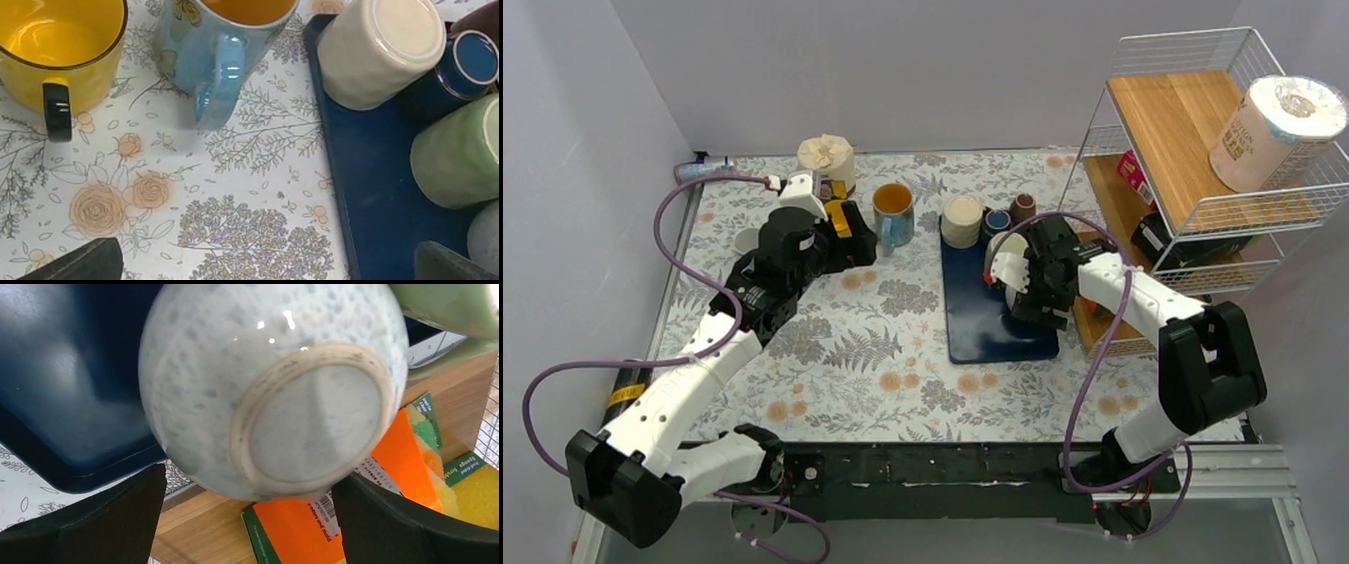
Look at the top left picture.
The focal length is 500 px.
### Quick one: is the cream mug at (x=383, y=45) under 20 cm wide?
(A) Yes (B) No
A

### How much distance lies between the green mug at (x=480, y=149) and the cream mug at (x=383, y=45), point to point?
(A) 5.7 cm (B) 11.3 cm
B

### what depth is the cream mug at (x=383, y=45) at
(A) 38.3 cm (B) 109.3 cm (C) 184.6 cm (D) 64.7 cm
A

